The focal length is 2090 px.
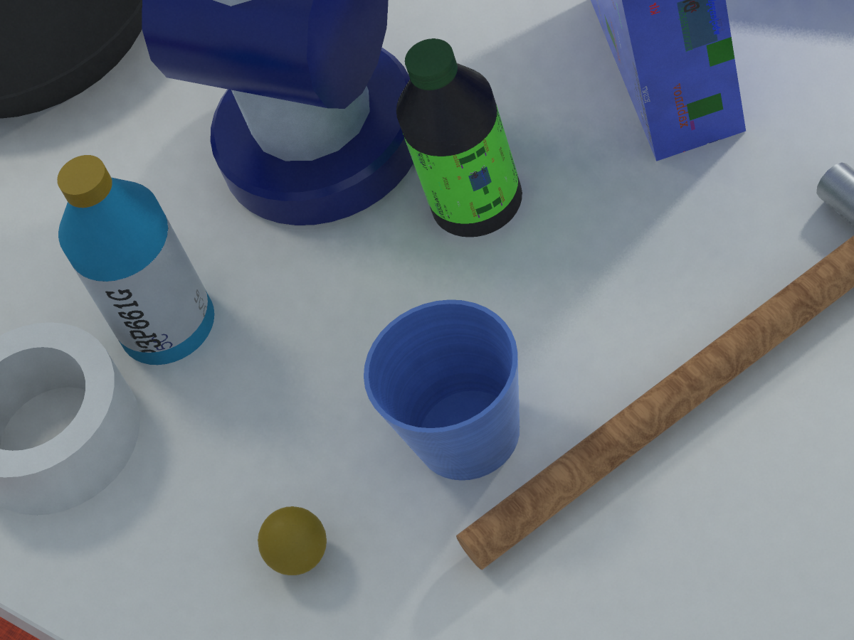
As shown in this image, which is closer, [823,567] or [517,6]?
[823,567]

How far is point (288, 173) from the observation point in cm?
137.8

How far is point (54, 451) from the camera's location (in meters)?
1.28

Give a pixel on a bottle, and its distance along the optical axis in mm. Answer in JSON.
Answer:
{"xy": [132, 264], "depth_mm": 1273}

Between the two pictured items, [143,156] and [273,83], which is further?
[143,156]

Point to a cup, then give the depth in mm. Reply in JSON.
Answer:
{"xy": [448, 386], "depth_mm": 1283}

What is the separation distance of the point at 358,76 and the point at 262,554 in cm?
31.3

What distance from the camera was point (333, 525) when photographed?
1259mm

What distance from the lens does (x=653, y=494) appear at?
48.13 inches

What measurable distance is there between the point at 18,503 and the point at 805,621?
489 millimetres

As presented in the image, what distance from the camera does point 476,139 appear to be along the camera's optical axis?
1286 millimetres

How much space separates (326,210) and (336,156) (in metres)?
0.04

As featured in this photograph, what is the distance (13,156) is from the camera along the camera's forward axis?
4.895 feet

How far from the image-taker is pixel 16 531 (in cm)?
130.9

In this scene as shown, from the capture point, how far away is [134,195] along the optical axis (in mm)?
1272

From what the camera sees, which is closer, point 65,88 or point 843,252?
point 843,252

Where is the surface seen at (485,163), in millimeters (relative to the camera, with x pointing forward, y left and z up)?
(1306, -36, 98)

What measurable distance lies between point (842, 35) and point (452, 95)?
11.39 inches

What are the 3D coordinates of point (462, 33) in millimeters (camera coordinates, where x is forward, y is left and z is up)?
(1462, -25, 200)
